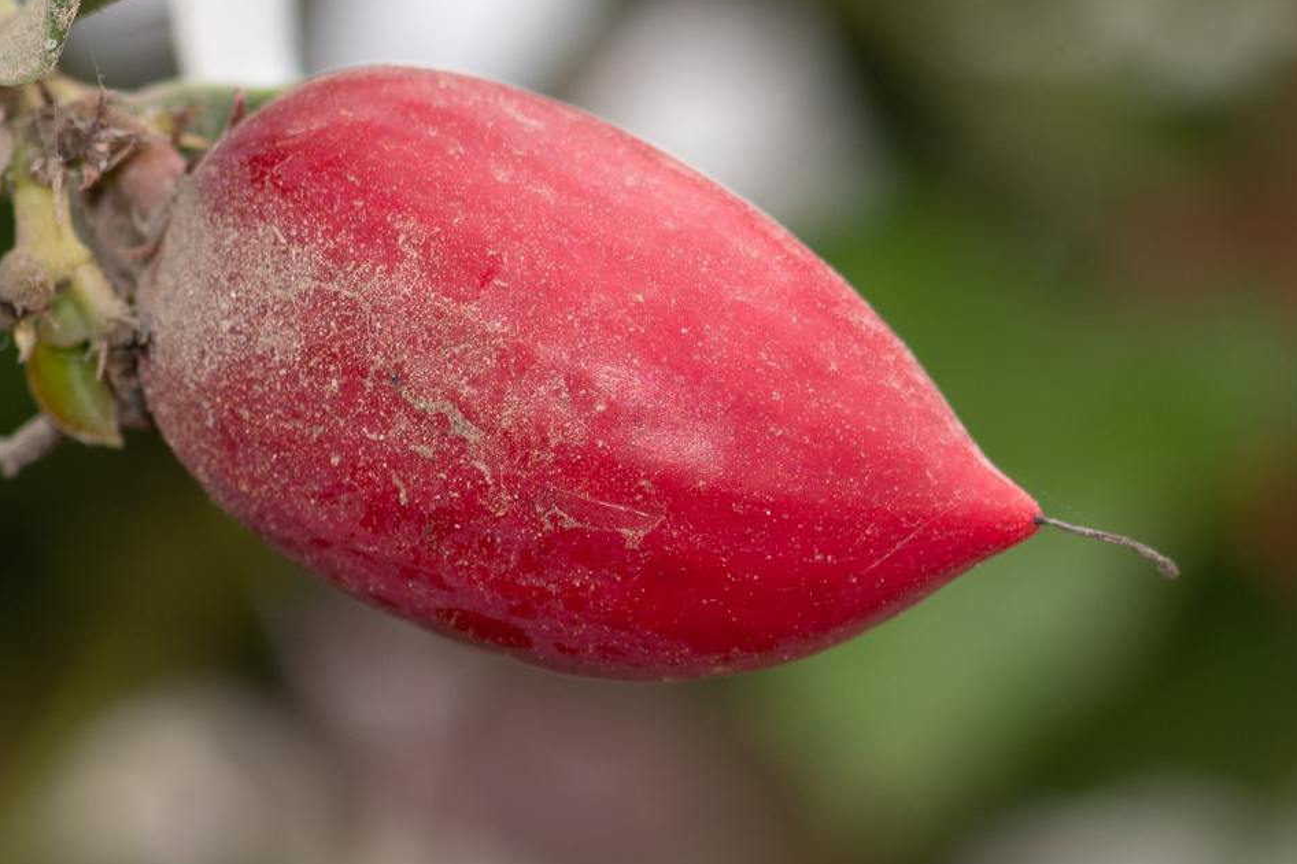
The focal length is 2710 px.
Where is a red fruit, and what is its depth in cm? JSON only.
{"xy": [546, 390], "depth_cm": 11.0}
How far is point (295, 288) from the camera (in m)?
0.11
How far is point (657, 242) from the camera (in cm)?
11.4
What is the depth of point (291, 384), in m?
0.11
